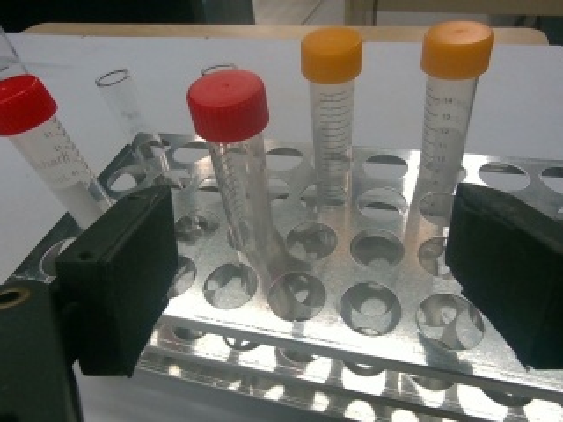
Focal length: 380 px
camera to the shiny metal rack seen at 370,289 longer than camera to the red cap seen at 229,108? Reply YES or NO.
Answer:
YES
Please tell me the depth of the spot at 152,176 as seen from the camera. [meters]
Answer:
0.179 meters
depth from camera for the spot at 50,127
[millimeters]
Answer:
128 millimeters
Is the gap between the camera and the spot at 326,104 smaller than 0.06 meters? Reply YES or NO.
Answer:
NO
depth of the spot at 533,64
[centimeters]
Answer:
35.9 centimeters
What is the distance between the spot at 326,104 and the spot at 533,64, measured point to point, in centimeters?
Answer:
33.0 centimeters
